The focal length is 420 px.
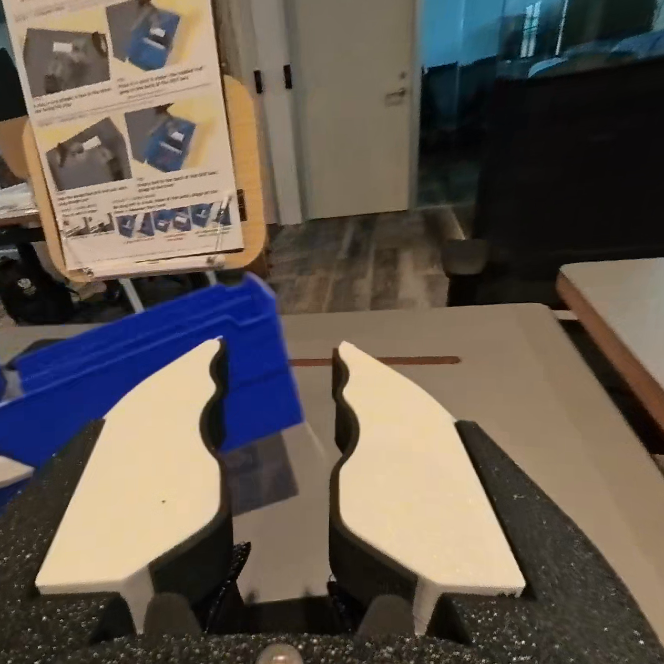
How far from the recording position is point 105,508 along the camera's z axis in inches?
2.55

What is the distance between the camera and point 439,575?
0.200 ft

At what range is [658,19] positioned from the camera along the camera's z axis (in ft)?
12.218

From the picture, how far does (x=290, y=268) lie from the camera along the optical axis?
10.020 feet

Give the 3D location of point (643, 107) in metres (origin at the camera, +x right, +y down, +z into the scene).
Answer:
(0.649, -0.466, 1.065)

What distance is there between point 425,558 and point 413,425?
1.28 inches

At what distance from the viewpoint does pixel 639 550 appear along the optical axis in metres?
0.354

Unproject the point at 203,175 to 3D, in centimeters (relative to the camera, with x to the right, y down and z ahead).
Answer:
(-17.8, -20.6, 57.8)

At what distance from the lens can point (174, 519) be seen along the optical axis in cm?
6.4

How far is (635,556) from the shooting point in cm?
34.9

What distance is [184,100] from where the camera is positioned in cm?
56.1

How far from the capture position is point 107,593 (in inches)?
2.07

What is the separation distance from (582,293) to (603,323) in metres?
0.076

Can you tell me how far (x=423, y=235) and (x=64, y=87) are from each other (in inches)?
117.84

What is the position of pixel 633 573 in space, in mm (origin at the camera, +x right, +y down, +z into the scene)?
(227, 188, 337)
